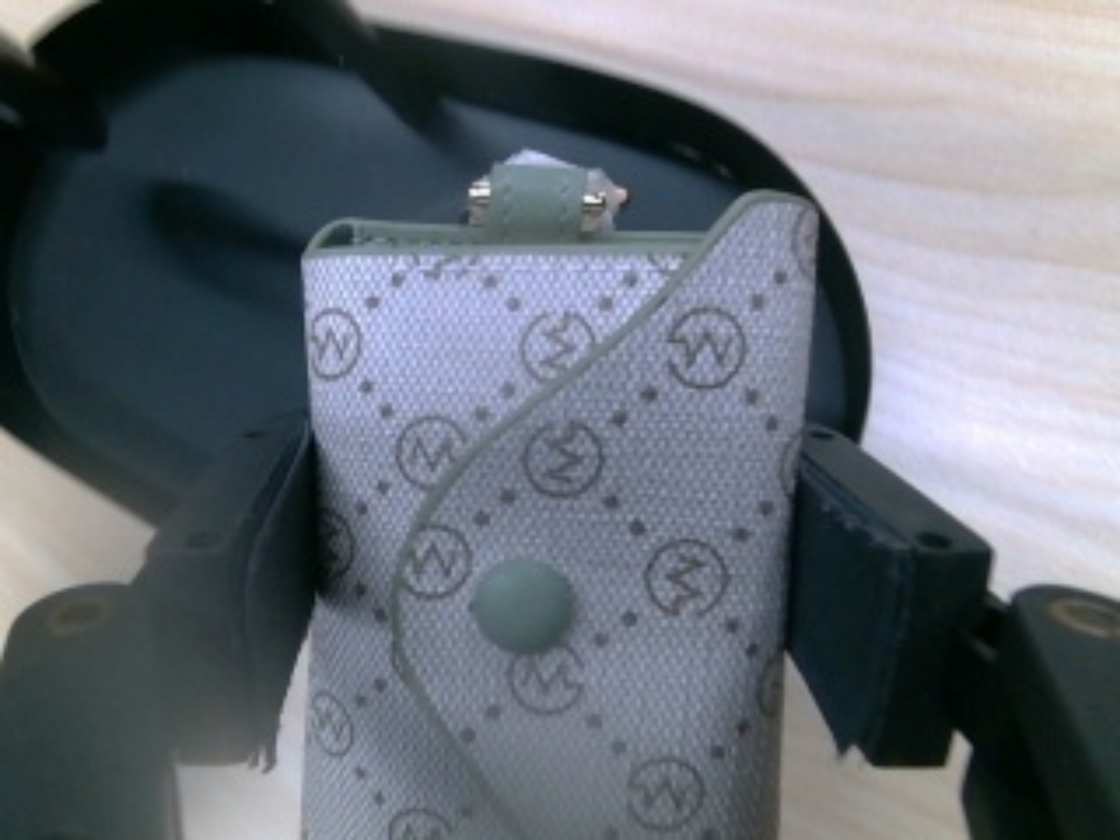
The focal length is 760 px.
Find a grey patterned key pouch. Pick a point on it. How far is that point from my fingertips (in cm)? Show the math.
Where the fingertips would meet: at (521, 463), depth ≈ 11.2 cm
Grey patterned key pouch: at (558, 369), depth ≈ 7.7 cm
Forward = object depth - fingertip depth = 7.7 - 11.2 = -3.5 cm
Right of the fingertips ≈ 0.1 cm
Down from the fingertips ≈ -1.2 cm
Total distance = √(forward² + right² + down²) = √((-3.5)² + 0.1² + (-1.2)²) = 3.7 cm
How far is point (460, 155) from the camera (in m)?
0.222
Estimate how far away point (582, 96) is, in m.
0.199
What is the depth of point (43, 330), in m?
0.277
